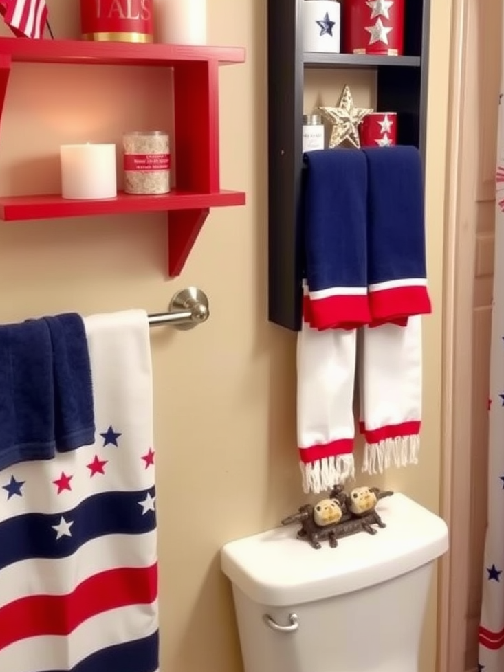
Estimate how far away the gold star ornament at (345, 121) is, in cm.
153.8
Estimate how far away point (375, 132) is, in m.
1.561
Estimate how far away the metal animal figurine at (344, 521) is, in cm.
158.8
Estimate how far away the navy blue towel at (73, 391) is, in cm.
127.9
